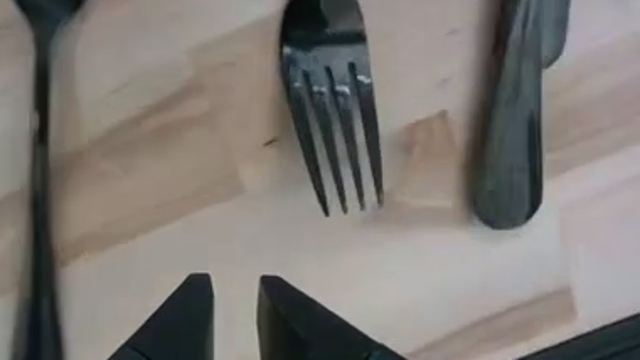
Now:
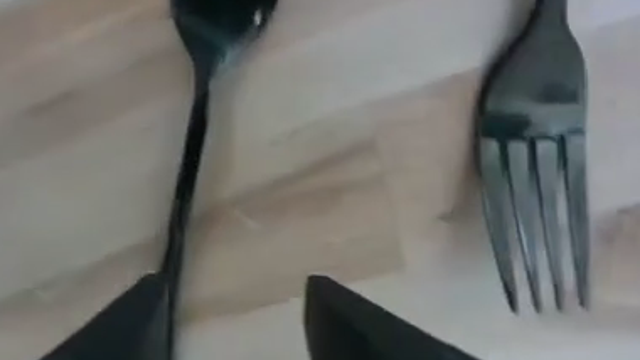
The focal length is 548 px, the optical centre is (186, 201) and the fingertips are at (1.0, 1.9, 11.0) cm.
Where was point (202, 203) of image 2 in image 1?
[58, 153]
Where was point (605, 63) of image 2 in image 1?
[375, 2]
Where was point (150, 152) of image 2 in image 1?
[4, 111]
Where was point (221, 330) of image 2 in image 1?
[93, 266]
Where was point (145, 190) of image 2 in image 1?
[5, 146]
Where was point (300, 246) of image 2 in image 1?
[152, 181]
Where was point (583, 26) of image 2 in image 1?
out of view
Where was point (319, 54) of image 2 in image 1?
[139, 12]
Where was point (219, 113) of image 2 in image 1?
[61, 71]
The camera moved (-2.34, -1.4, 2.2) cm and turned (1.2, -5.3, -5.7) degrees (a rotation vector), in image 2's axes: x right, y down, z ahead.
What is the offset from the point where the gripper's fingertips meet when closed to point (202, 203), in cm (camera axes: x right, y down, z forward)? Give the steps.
Match in image 1: (58, 153)
Lens distortion: small
With the camera's turn undone = (58, 153) rotated by (-1.2, 5.3, 5.7) degrees = (115, 155)
Shift in x = 115 - 202 = -87 px
Pixels from centre = 115 - 186 = -71 px
Depth = (focal length × move right - pixels from centre × move ahead) / shift = (548 × (-2.34) - (-71) × 2.2) / (-87) = (-1282.32 - (-156.2)) / (-87) = -1126.12 / (-87) = 12.9 cm
Right of the camera = (x - centre x) × depth / focal length = (202 - 186) × 12.9 / 548 = 0.4 cm
Down from the camera = (y - centre y) × depth / focal length = (203 - 201) × 12.9 / 548 = 0.0 cm
Offset = (right, down, depth) - fingertips = (0.4, 0.0, 12.9) - (1.0, 1.9, 11.0) = (-0.6, -1.9, 1.9) cm
Between the fingers? no
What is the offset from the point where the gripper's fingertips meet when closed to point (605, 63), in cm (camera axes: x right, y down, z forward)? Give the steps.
Match in image 1: (375, 2)
Lens distortion: small
With the camera's turn undone = (375, 2) rotated by (-1.2, 5.3, 5.7) degrees = (451, 30)
Shift in x = 451 - 605 = -154 px
Pixels from centre = 451 - 186 = 265 px
Depth = (focal length × move right - pixels from centre × move ahead) / shift = (548 × (-2.34) - 265 × 2.2) / (-154) = (-1282.32 - 583) / (-154) = -1865.32 / (-154) = 12.1 cm
Right of the camera ≈ 9.4 cm
Down from the camera ≈ -3.1 cm
Offset = (right, down, depth) - fingertips = (9.4, -3.1, 12.1) - (1.0, 1.9, 11.0) = (8.4, -5.0, 1.1) cm
Between the fingers? no
